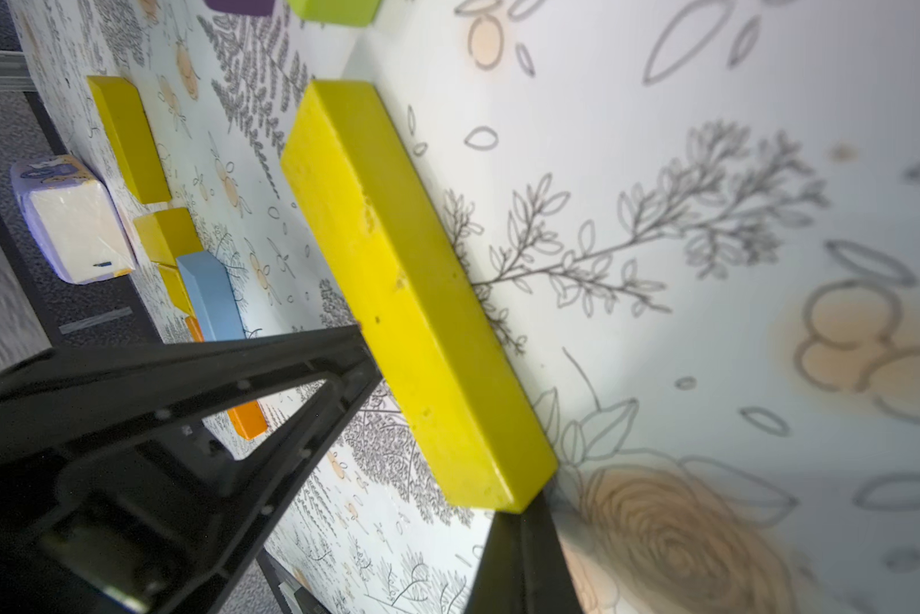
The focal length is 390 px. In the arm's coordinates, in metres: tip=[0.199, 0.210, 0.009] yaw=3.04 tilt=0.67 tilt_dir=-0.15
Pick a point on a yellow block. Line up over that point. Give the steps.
Yellow block: at (348, 169)
Spot straight below the gripper: (529, 489)
Offset right in the picture ≈ -0.034 m
Offset up in the picture ≈ 0.073 m
Picture right, in the arm's axes = (cos(yaw), sin(yaw)) = (cos(3.04), sin(3.04)) = (-0.995, 0.101)
Picture up, in the arm's axes = (-sin(yaw), cos(yaw)) = (-0.101, -0.995)
Move = offset right · picture right + offset up · picture up = -0.034 · (-0.995, 0.101) + 0.073 · (-0.101, -0.995) = (0.026, -0.076) m
Goal = tip + move = (0.199, 0.210) + (0.026, -0.076) = (0.225, 0.134) m
Distance to move = √(0.026² + (-0.076)²) = 0.080 m
Already lined up (within 0.02 m)? 0.080 ≥ 0.02, so no
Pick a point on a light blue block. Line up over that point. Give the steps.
Light blue block: at (207, 282)
Spot straight below the gripper: (529, 489)
Offset right in the picture ≈ -0.208 m
Offset up in the picture ≈ -0.002 m
Picture right, in the arm's axes = (cos(yaw), sin(yaw)) = (cos(3.04), sin(3.04)) = (-0.995, 0.101)
Picture up, in the arm's axes = (-sin(yaw), cos(yaw)) = (-0.101, -0.995)
Move = offset right · picture right + offset up · picture up = -0.208 · (-0.995, 0.101) + (-0.002) · (-0.101, -0.995) = (0.207, -0.019) m
Goal = tip + move = (0.199, 0.210) + (0.207, -0.019) = (0.406, 0.191) m
Distance to move = √(0.207² + (-0.019)²) = 0.208 m
Already lined up (within 0.02 m)? 0.208 ≥ 0.02, so no
